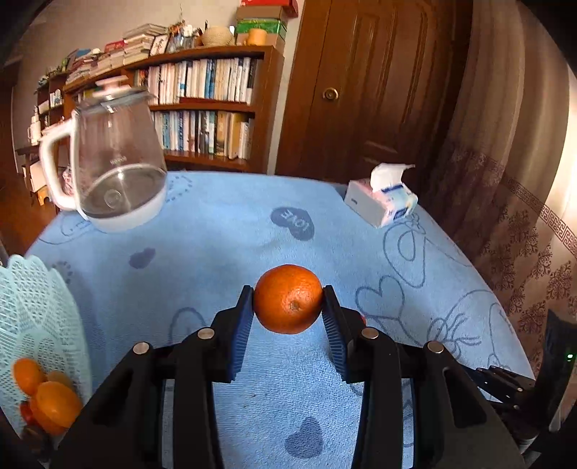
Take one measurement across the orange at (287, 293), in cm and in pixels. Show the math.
True span ≈ 3.7 cm
Edge pixels: (286, 334), (289, 264)
Span in the image = √((289 - 286)² + (334 - 264)²) = 70 px
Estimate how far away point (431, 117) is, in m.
0.825
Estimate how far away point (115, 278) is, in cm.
18.9
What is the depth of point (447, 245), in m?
0.357
